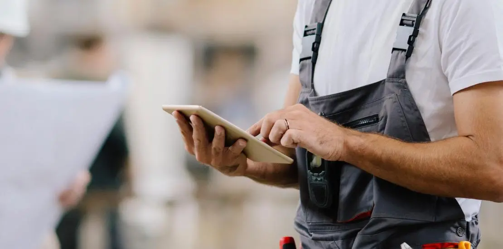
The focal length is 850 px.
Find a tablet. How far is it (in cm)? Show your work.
Position in the image: (233, 134)
Edges: (164, 105), (291, 162)
Size in the image = √((291 - 164)² + (162 - 105)²) = 139 px
Physical size ≈ 21.5 cm
Depth = focal length × physical size / size in the image = 850 × 21.5 / 139 = 131.5 cm
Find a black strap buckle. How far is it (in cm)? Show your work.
Position in the image: (407, 33)
Edges: (406, 57), (412, 14)
Size in the image = √((412 - 406)² + (57 - 14)²) = 43 px
Physical size ≈ 6.8 cm
Depth = focal length × physical size / size in the image = 850 × 6.8 / 43 = 134.4 cm
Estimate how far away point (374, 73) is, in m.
1.37
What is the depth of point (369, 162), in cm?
131.7
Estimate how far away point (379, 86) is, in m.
1.35
